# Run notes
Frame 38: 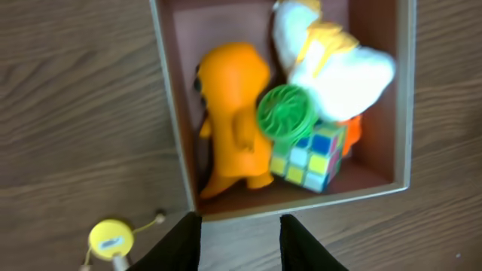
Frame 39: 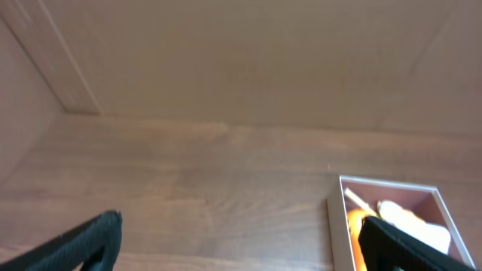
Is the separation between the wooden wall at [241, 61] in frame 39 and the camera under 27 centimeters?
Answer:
No.
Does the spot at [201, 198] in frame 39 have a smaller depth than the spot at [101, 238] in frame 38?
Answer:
No.
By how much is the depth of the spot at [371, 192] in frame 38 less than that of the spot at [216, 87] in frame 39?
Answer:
40.7 centimeters.
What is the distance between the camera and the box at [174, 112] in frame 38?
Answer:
18.2 centimeters.
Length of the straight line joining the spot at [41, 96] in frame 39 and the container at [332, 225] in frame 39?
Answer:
78.4 centimeters.
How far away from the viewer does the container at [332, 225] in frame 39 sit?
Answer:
49.9 centimeters.
